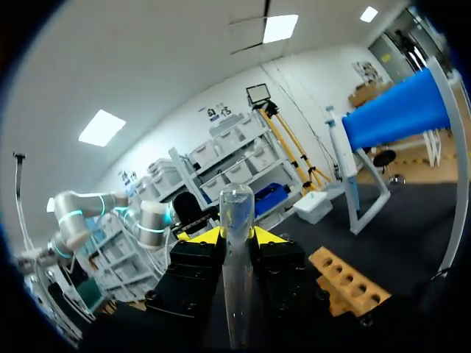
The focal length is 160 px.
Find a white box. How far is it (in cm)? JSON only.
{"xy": [239, 174], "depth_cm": 174.0}
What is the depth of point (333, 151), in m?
2.313
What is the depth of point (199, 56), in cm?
159.0
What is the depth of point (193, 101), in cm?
241.0
